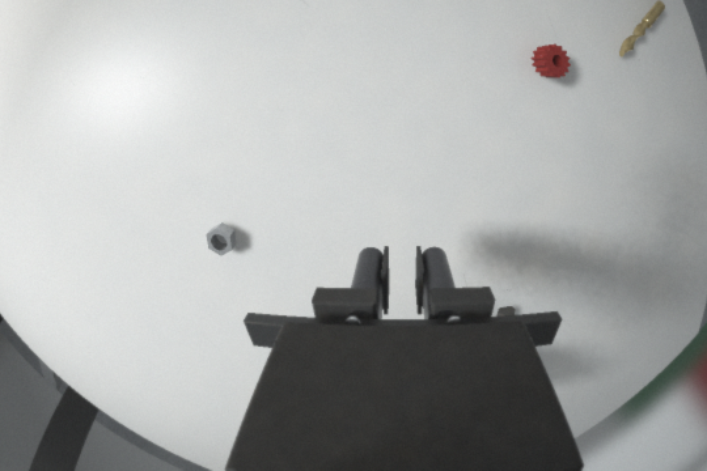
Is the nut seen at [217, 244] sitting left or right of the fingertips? Left.
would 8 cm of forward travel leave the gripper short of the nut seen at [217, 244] No.
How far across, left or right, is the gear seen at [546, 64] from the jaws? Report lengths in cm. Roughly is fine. Right 9 cm.
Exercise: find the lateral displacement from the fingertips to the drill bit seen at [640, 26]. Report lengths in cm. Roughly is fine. Right 20 cm.
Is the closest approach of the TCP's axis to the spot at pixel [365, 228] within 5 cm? Yes.
